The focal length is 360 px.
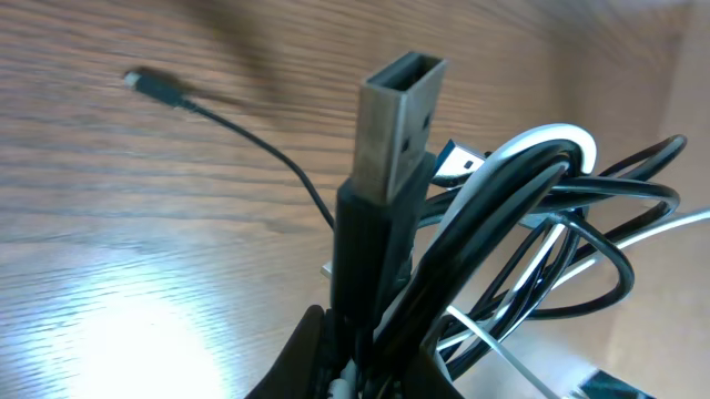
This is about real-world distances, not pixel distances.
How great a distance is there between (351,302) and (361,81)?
0.756ft

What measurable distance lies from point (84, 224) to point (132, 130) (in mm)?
57

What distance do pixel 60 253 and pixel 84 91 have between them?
0.086m

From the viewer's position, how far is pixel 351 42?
10.48 inches

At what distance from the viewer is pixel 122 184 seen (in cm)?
19.9

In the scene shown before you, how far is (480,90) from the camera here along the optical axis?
36.7cm

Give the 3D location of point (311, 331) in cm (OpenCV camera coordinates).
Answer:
(-1.0, 2.8, 7.7)

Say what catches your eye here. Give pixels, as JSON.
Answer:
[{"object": "USB plug", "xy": [397, 116]}, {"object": "white cable", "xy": [547, 134]}]

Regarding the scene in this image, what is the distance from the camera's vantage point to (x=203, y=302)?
0.241 m

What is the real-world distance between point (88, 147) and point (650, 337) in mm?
1038

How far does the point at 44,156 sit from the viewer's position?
0.582 ft

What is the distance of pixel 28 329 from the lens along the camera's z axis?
188 mm

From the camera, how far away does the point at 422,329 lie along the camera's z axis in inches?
3.06

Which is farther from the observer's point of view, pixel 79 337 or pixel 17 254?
pixel 79 337

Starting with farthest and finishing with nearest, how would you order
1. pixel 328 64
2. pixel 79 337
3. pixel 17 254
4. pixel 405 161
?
pixel 328 64
pixel 79 337
pixel 17 254
pixel 405 161

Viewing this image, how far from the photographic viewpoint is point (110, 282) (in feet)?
0.674

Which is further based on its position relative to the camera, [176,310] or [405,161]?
[176,310]

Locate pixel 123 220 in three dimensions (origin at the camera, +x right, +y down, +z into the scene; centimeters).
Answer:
(-13.3, 1.1, 20.3)
